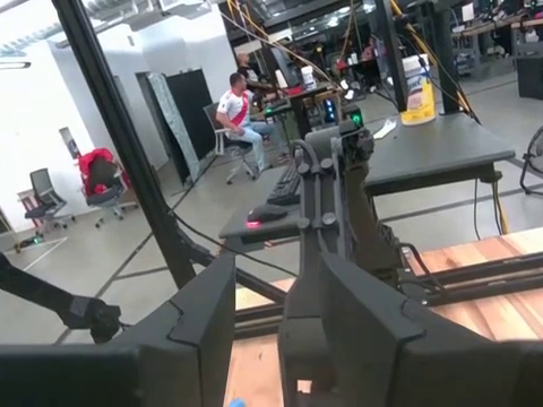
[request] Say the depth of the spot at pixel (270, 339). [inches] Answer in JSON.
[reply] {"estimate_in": 28.3}
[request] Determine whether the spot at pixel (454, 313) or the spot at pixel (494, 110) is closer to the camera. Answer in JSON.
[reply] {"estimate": "spot at pixel (454, 313)"}
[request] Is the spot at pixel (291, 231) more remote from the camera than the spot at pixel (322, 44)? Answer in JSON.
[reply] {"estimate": false}
